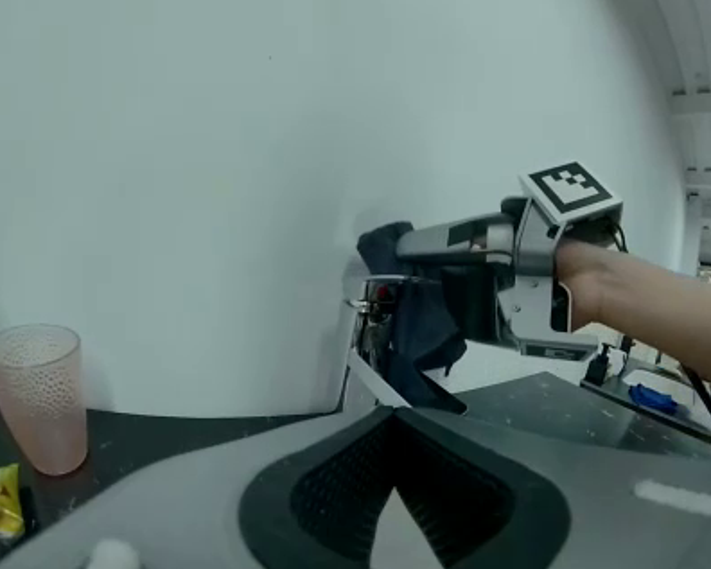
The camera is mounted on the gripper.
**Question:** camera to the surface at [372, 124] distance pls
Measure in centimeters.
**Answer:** 28.1 cm, roughly.

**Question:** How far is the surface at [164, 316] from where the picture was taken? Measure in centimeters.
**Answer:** The surface at [164, 316] sits about 23.2 cm away.

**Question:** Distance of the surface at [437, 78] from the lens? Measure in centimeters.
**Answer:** Somewhere near 30.1 cm.

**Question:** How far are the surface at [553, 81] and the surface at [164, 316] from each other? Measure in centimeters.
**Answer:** Approximately 75.6 cm.

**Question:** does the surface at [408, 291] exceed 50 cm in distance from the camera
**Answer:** No

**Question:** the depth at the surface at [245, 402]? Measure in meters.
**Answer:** 0.276 m, roughly.

